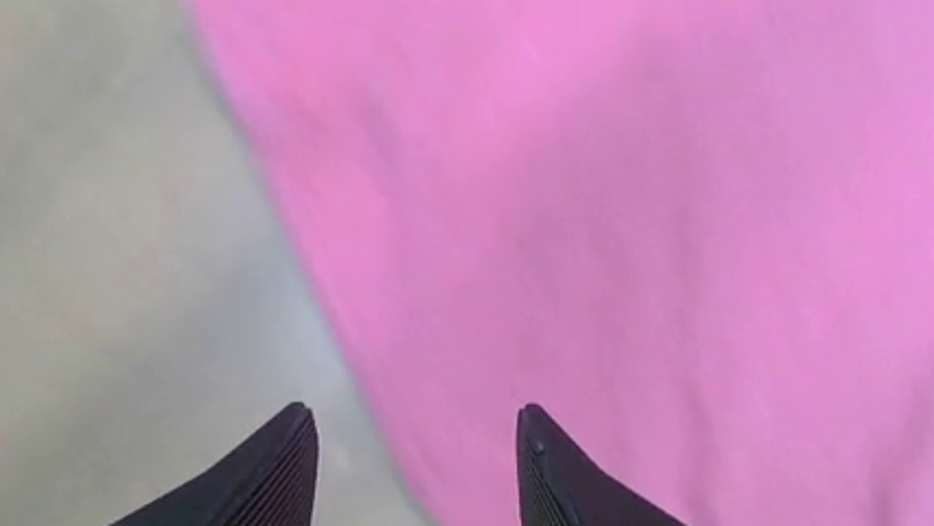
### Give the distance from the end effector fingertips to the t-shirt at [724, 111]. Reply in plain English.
The t-shirt at [724, 111] is located 18.7 centimetres from the end effector's fingertips.

